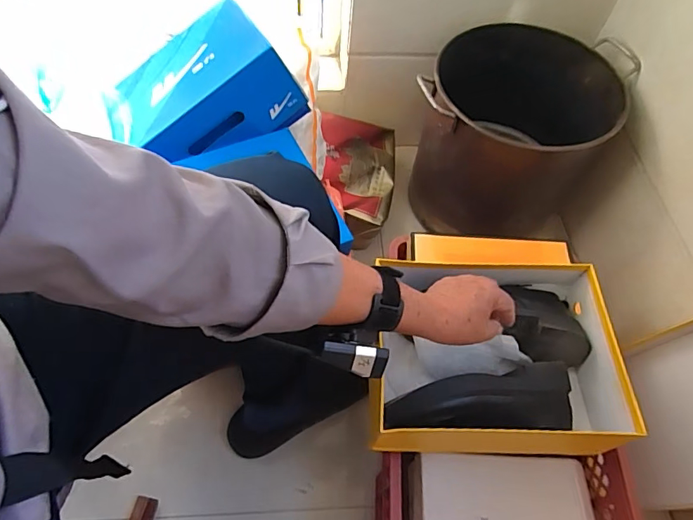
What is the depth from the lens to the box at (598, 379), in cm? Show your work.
Opposite edges: (368, 408), (640, 408)
Physical size across the line of sight ≈ 35.4 cm
Apparent size = 640 - 368 = 272 px
Focal length ≈ 470 px
Distance = focal length · physical size / apparent size = 470 · 35.4 / 272 = 61.2 cm
